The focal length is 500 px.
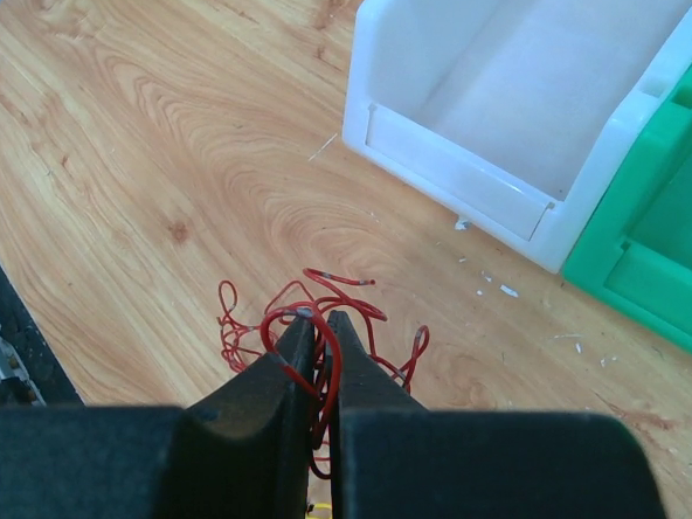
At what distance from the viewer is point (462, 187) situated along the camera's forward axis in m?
0.216

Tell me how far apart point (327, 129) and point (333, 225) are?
6.0 centimetres

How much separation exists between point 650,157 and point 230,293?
214mm

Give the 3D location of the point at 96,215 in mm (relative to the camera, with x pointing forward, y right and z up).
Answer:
(342, -171, 30)

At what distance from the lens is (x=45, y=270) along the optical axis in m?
0.346

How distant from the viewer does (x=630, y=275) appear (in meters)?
0.181

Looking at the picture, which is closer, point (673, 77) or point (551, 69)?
point (673, 77)

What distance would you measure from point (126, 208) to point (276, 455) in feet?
1.031

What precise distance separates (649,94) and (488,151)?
9.9 centimetres

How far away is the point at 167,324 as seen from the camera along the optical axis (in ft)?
0.975

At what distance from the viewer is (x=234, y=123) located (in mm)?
320

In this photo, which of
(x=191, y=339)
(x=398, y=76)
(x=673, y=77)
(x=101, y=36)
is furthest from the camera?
(x=101, y=36)

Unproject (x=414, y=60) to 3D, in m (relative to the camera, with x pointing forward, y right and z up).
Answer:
(0.242, 0.033, 0.097)

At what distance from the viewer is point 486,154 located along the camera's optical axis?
0.254 meters

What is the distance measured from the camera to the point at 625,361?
21.0 cm

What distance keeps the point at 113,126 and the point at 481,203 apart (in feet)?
0.913

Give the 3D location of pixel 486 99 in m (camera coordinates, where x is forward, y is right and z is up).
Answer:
(0.262, 0.074, 0.083)

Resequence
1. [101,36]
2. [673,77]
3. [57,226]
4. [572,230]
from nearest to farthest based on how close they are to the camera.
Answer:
[673,77], [572,230], [57,226], [101,36]

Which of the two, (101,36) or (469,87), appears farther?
(101,36)

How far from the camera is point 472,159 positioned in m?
0.210

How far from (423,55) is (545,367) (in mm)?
158

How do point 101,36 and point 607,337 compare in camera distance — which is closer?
point 607,337

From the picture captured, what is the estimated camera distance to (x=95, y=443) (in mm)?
32
